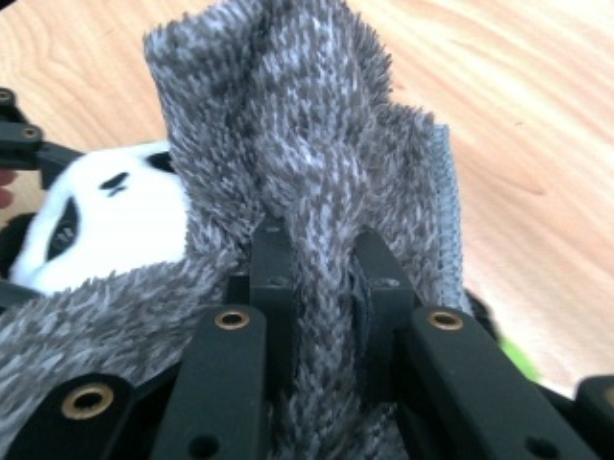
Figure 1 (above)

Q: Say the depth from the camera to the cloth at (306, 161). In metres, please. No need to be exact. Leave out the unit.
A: 0.09
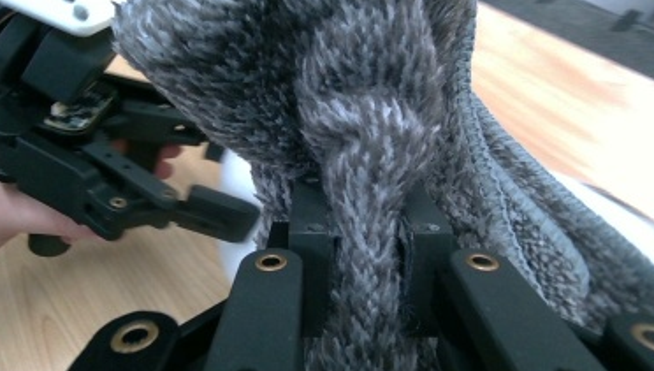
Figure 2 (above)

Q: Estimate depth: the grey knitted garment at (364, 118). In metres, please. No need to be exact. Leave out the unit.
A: 0.08
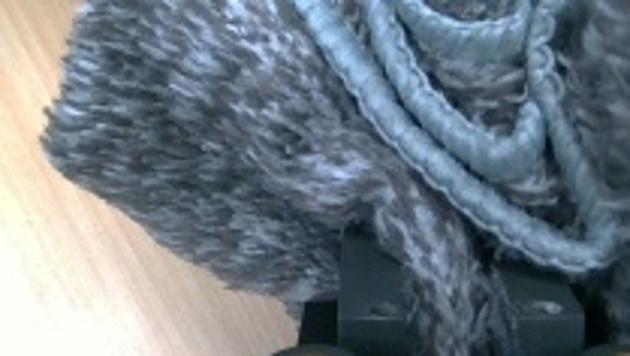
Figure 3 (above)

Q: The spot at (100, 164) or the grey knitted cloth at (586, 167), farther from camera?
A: spot at (100, 164)
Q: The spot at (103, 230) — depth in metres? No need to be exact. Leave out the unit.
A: 0.21
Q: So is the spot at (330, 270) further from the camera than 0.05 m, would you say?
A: Yes.
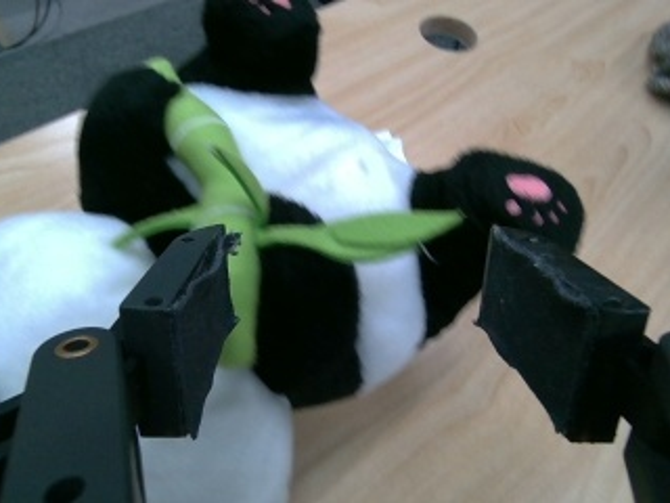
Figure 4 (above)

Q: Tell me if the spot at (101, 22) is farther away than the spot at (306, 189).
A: Yes.
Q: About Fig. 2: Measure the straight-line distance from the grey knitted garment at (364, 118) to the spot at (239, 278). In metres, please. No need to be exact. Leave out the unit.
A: 0.04
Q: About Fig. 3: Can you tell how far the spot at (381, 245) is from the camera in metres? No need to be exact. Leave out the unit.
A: 0.09
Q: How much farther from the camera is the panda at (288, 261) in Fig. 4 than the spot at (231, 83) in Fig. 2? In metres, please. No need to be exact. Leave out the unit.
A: 0.06
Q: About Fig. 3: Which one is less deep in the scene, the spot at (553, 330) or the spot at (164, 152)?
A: spot at (553, 330)
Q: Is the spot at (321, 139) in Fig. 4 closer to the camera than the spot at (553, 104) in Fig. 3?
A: No.
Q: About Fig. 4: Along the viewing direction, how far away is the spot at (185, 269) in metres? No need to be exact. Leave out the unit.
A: 0.08
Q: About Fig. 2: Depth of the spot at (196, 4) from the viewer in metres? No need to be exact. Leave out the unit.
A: 0.07
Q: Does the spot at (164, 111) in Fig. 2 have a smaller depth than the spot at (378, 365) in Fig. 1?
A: No.
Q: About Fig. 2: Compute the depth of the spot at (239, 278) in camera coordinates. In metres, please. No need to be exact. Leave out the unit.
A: 0.07
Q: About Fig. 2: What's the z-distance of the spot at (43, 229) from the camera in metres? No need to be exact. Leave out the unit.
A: 0.20
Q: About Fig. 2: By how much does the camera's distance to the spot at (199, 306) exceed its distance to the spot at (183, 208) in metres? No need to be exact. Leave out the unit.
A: 0.08
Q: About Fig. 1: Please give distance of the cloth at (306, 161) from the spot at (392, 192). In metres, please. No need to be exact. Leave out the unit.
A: 0.04
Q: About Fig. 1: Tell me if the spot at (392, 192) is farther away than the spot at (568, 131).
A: No.
